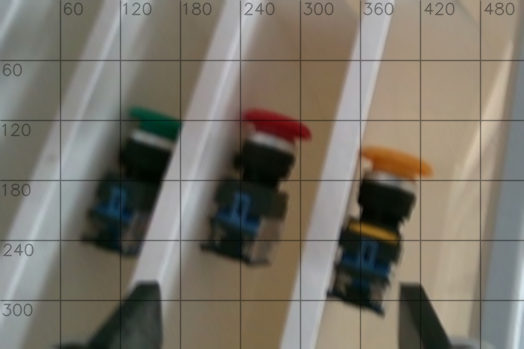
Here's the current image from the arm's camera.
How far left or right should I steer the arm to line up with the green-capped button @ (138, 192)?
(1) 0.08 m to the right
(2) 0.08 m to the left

(2)

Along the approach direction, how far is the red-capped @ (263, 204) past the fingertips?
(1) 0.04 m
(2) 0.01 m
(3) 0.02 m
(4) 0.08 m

(4)

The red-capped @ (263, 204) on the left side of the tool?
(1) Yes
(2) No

(1)

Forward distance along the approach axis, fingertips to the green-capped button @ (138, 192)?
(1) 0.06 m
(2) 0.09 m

(2)

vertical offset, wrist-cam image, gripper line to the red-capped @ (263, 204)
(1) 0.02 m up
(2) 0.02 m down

(1)

